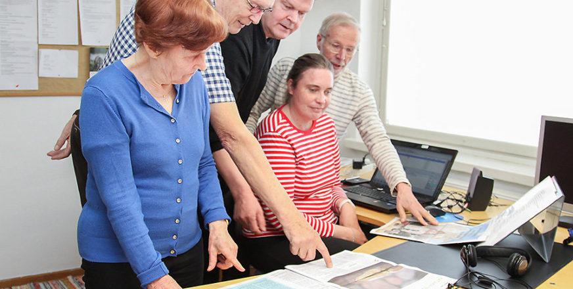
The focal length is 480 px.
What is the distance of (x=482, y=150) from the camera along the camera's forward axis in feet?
9.14

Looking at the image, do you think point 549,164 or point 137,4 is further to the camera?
point 549,164

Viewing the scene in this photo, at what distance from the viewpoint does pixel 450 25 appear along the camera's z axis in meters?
2.88

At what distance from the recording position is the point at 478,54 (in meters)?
2.76

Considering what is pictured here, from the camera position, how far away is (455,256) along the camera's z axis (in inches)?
58.4

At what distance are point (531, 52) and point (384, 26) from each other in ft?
3.31

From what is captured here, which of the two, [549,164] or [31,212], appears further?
[31,212]

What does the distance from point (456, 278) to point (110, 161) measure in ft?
3.12

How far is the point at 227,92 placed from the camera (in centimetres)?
142

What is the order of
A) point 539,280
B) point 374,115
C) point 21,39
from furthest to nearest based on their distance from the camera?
point 21,39 → point 374,115 → point 539,280

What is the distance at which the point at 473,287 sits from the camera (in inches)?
49.7

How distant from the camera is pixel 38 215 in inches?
115

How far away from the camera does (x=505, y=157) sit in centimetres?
267

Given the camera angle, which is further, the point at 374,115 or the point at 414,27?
the point at 414,27

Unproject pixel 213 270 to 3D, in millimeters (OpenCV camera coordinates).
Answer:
(-311, 541, 2053)

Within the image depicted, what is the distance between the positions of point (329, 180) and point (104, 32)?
5.92 feet

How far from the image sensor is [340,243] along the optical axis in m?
1.77

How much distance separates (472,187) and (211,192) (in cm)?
128

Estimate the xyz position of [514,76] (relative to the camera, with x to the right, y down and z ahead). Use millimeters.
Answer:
(1239, -370, 2611)

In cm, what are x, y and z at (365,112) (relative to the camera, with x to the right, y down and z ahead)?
(38, -15, 231)

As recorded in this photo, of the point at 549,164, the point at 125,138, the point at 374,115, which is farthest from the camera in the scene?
the point at 374,115

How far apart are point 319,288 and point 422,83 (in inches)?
86.4

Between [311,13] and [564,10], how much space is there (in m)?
1.70
